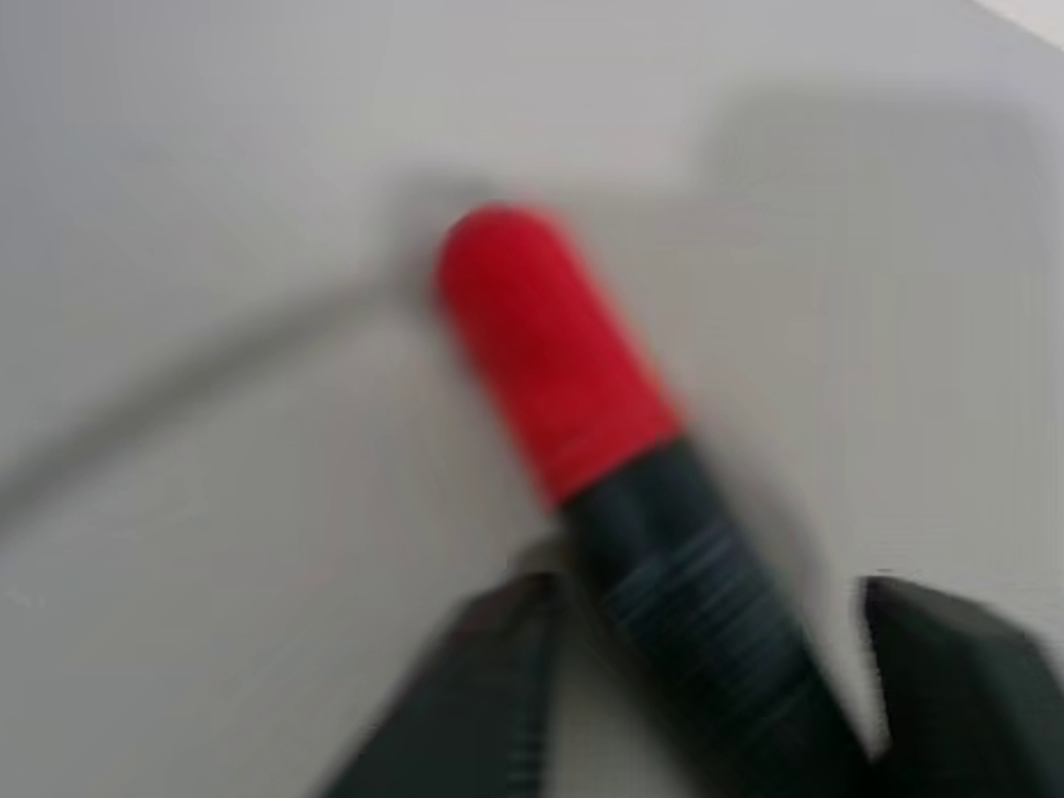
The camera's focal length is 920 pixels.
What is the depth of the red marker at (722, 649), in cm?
9.5
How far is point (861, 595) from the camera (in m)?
0.10
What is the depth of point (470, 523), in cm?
9.2
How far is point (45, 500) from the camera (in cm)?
8.8
